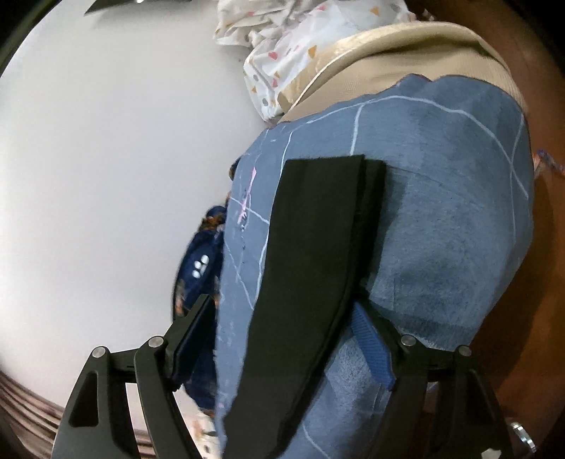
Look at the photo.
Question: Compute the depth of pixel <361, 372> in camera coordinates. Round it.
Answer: 0.09 m

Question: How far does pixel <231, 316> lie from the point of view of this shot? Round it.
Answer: 0.40 m

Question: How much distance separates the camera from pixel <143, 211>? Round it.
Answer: 0.63 m

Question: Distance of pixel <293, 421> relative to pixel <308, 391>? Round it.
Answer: 0.05 m

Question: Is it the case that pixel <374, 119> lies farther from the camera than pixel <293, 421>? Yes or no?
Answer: no

